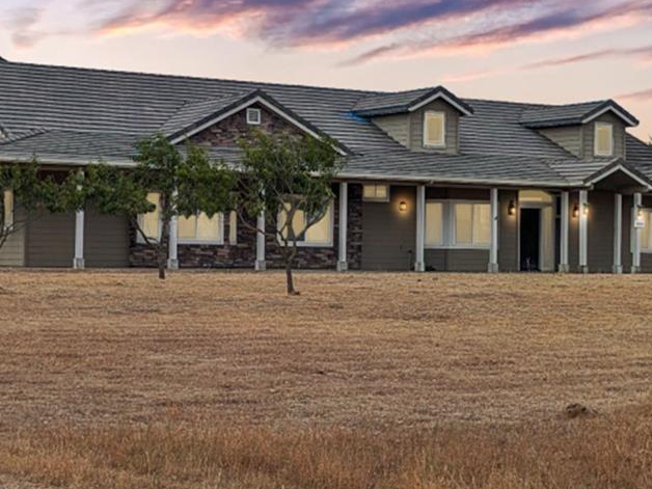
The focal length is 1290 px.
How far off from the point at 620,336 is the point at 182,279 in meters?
10.4

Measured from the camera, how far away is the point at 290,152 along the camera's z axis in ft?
86.6

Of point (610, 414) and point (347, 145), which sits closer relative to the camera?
point (610, 414)

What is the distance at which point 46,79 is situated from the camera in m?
35.3

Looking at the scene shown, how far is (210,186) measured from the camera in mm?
26709

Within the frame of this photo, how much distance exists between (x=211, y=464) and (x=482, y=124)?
116ft

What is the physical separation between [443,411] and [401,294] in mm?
12999

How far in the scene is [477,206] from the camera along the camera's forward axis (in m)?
38.9

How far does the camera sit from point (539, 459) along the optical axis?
9.98 meters

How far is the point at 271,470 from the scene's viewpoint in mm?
9165

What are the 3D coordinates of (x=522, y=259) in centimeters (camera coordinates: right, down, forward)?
(606, 43, 4073)

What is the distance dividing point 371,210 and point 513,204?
207 inches

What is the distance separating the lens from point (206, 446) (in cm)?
967

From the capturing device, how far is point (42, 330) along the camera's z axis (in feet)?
57.7

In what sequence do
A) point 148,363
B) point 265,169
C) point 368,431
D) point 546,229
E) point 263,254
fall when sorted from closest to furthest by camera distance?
point 368,431
point 148,363
point 265,169
point 263,254
point 546,229

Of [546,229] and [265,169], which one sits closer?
[265,169]

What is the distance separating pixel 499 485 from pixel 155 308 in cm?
1286

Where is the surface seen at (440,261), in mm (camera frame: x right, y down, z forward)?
(3317, 473, 38107)

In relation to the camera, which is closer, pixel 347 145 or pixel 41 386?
pixel 41 386

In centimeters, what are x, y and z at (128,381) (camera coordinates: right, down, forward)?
(-208, 144, 1350)

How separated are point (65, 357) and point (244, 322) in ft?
16.5

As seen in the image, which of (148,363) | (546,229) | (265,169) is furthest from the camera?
(546,229)

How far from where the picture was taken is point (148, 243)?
1275 inches
